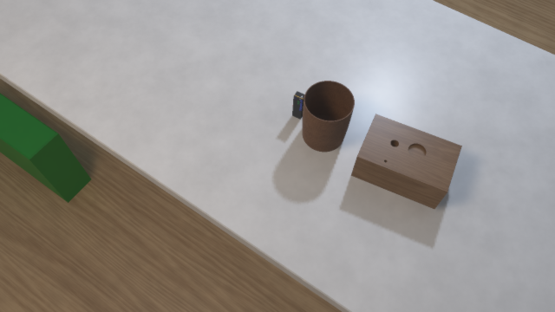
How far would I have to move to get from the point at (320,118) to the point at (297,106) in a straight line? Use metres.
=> 0.058
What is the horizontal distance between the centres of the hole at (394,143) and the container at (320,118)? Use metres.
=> 0.131
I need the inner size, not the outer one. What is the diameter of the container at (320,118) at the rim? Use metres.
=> 0.085
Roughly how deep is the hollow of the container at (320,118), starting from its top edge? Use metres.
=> 0.102
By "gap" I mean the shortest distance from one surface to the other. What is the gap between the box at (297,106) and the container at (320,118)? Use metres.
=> 0.010
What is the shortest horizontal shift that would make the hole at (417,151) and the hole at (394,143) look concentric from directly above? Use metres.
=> 0.040
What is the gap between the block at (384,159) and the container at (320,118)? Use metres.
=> 0.036
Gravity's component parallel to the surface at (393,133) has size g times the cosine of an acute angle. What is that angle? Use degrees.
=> 90
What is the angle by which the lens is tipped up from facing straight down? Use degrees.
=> 30
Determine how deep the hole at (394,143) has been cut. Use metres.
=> 0.015
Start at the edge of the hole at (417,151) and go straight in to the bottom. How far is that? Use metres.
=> 0.006
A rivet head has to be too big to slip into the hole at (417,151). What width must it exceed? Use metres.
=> 0.031
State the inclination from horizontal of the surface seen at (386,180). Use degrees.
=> 90
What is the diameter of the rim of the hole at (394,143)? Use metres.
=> 0.015
